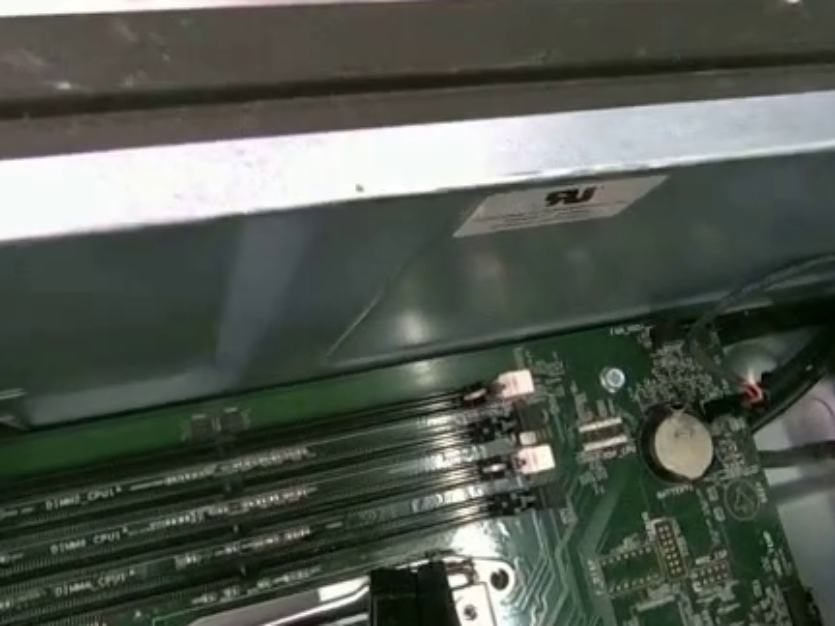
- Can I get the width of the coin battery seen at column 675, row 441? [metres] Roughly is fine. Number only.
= 0.02
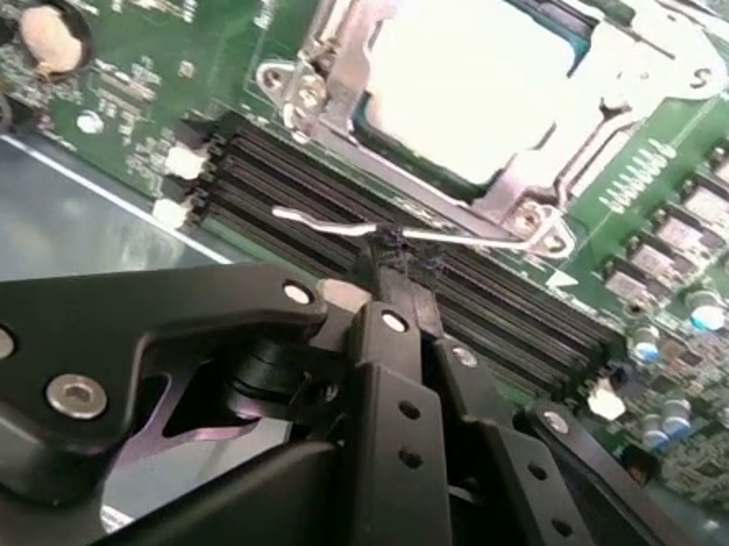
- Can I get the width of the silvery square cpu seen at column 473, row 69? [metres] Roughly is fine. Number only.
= 0.05
